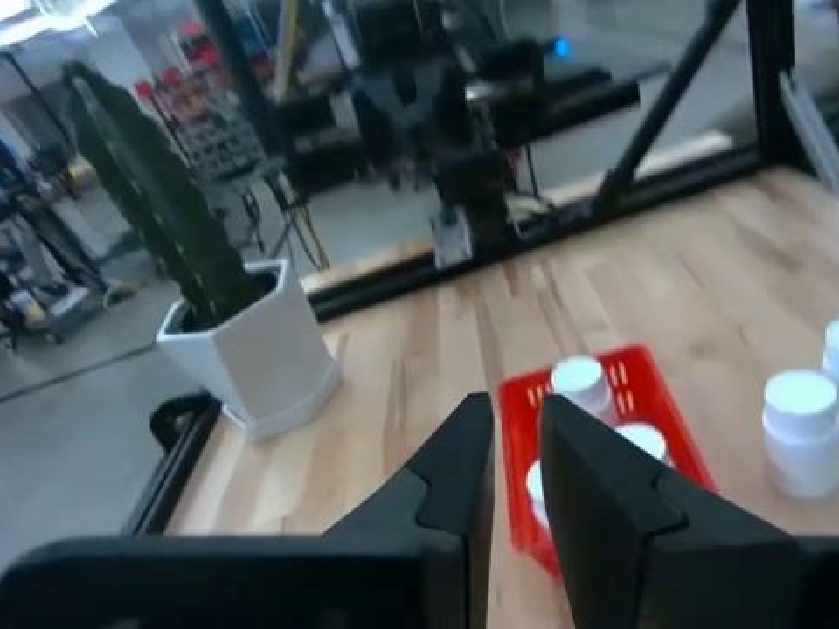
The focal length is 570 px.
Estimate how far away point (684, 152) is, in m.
0.748
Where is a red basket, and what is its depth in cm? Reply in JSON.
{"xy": [644, 402], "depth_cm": 41.0}
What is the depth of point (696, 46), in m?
0.620
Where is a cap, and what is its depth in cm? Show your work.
Location: (799, 393)
Edge pixels: (800, 371), (800, 437)
Apparent span = 437 − 371 = 66 px
Real span ≈ 3.8 cm
Depth = focal length × real span / apparent span = 570 × 3.8 / 66 = 32.8 cm
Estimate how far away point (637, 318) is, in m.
0.532
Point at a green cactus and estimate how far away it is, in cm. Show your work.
Location: (151, 186)
Edge pixels: (119, 210), (186, 166)
Apparent span = √((186 − 119)² + (210 − 166)²) = 80 px
Real span ≈ 6.9 cm
Depth = focal length × real span / apparent span = 570 × 6.9 / 80 = 49.2 cm
